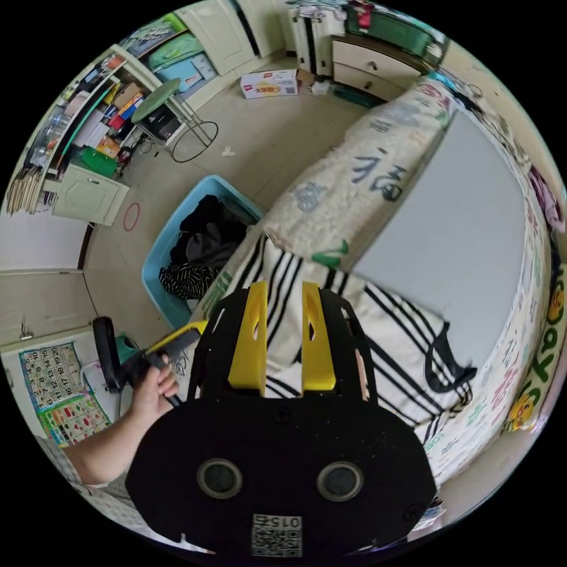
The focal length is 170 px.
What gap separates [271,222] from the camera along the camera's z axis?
264 mm

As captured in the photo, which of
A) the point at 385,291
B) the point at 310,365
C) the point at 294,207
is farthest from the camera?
the point at 294,207

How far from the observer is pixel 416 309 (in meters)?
0.195

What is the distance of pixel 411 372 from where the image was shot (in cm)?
20.2

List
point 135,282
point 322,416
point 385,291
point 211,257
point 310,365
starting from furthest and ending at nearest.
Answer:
point 135,282
point 211,257
point 385,291
point 310,365
point 322,416

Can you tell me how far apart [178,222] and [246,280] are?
0.470 meters

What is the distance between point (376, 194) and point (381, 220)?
4.9 cm

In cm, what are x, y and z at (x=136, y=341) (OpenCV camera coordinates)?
(-105.4, 38.8, 88.5)

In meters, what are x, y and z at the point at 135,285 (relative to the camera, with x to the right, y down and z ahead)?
(-0.974, -0.010, 0.850)

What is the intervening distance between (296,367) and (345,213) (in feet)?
0.804

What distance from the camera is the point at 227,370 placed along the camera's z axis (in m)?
0.063

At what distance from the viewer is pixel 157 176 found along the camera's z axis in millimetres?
804

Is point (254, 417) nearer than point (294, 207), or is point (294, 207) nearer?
point (254, 417)

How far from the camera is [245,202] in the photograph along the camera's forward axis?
0.432m

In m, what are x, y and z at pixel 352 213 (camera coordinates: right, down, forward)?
(0.109, -0.114, 0.231)

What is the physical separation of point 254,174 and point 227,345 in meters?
0.831

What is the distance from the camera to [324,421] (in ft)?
0.138

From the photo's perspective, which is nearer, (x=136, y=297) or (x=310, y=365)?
(x=310, y=365)

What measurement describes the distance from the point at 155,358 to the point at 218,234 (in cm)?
45.3

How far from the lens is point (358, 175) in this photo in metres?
0.228

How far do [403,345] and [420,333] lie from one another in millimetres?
32

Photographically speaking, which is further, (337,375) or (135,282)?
(135,282)

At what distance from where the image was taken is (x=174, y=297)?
0.589 m
